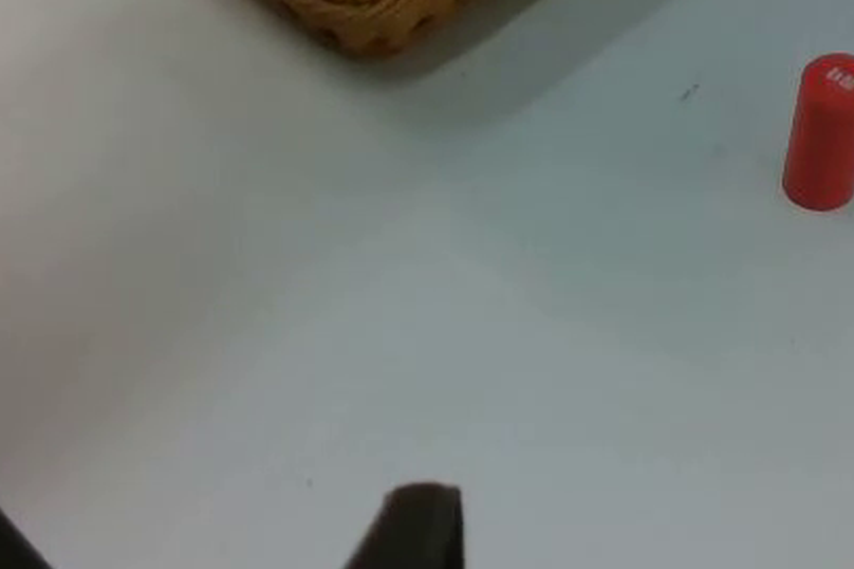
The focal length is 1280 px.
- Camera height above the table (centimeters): 38.4
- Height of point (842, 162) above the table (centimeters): 2.8
